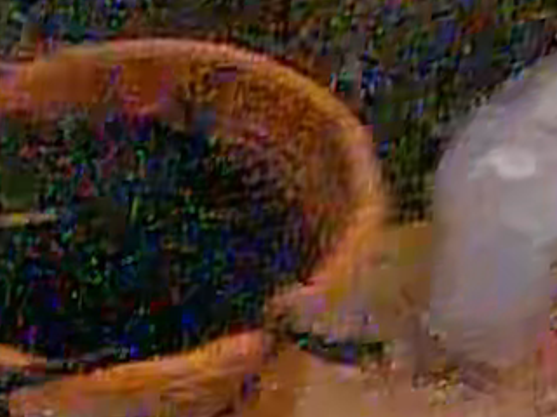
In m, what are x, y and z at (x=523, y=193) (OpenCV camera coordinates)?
(0.158, -0.009, 0.893)

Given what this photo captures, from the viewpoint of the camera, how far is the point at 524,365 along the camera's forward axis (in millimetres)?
950

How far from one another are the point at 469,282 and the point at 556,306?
7.1 centimetres

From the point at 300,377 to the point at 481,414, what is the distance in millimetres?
126

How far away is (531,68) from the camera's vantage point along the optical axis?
32.98 inches

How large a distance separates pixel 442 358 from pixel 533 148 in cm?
15.8

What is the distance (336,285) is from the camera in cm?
90.1

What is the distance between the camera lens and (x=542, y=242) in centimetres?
91.9

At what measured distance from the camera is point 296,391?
3.006ft

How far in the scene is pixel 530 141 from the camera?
875 mm

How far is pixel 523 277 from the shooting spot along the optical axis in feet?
3.049

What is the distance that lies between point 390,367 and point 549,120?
0.196 m

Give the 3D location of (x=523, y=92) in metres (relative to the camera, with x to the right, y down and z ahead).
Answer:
(0.150, -0.071, 0.850)

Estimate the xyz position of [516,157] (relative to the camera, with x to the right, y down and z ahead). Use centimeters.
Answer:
(15.0, -3.2, 87.7)

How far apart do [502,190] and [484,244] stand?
0.138 ft

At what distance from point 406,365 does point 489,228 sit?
0.361 ft

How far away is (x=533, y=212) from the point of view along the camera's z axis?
905 millimetres

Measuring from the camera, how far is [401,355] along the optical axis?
0.926 metres
